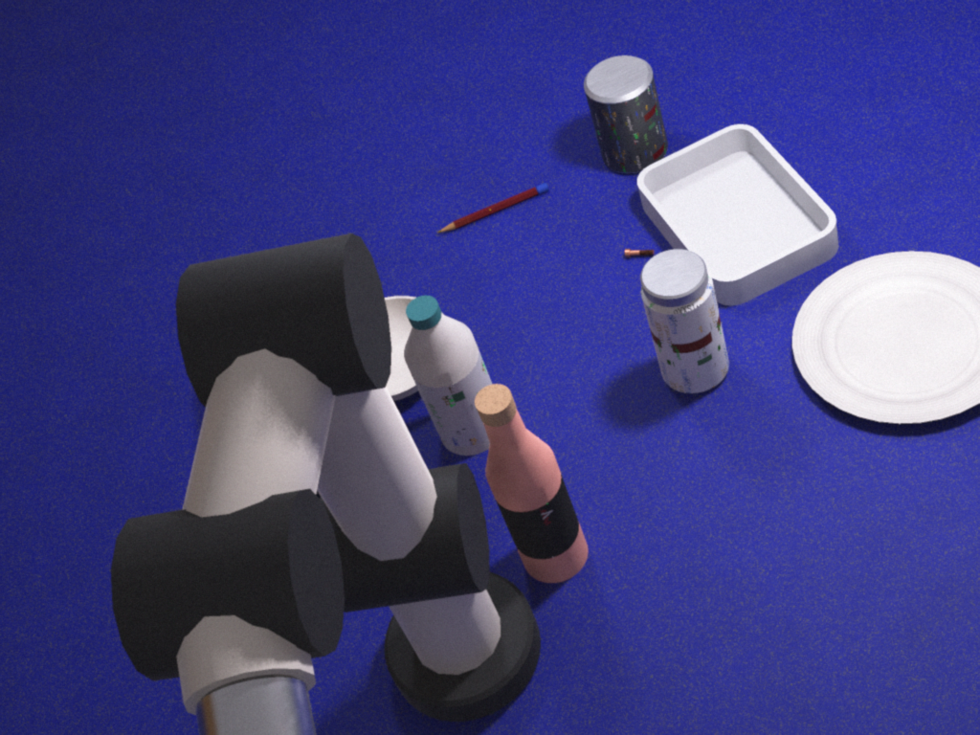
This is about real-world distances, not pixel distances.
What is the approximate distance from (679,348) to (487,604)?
0.306 m

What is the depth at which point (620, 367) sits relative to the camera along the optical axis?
1.478m

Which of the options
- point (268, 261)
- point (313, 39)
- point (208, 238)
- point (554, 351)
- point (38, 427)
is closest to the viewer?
point (268, 261)

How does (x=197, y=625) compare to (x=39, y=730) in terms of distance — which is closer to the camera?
(x=197, y=625)

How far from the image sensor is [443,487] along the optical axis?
113.5cm

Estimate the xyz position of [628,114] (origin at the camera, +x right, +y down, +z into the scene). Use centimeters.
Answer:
(14.5, -26.5, 157.7)

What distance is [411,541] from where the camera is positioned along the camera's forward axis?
1118mm

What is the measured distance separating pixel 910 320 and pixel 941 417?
127mm

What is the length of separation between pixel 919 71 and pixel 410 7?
26.15 inches

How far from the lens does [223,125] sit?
188.4 cm

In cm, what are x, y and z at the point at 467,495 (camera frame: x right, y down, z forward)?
(-1.7, 9.9, 116.5)

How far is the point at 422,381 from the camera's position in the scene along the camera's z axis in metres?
1.377

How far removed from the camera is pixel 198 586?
0.868 metres

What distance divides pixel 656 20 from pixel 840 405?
638 millimetres

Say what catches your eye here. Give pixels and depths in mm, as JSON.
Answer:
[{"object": "tray", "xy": [739, 212], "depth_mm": 1565}]

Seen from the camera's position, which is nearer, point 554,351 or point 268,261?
point 268,261

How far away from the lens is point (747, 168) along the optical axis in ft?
5.257

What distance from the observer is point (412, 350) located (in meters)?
1.366
